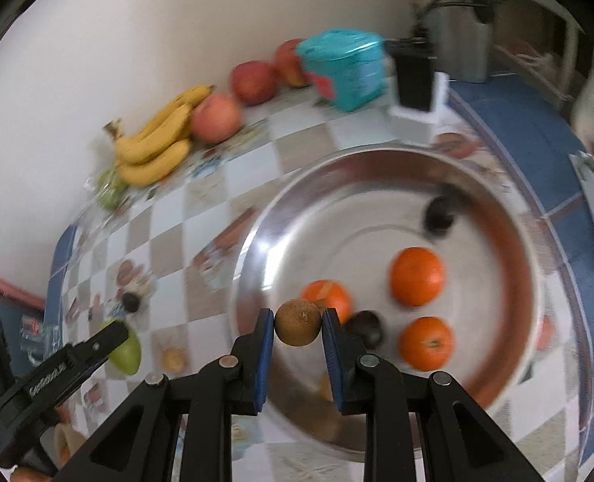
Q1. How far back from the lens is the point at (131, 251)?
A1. 0.298 metres

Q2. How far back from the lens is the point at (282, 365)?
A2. 0.166 metres

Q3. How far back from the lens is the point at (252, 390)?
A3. 0.067 metres

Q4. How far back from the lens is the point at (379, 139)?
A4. 0.228 metres

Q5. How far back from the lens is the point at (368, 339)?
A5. 0.142 metres

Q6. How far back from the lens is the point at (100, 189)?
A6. 0.344 metres

